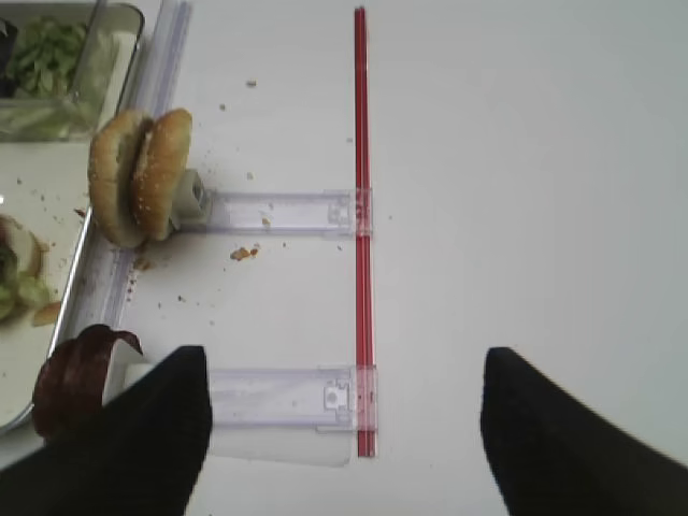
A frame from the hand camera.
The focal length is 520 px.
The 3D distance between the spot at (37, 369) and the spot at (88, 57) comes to 0.237 m.
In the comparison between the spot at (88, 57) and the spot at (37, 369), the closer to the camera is the spot at (37, 369).
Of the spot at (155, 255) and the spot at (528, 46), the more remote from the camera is the spot at (528, 46).
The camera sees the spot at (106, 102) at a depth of 0.430 m.
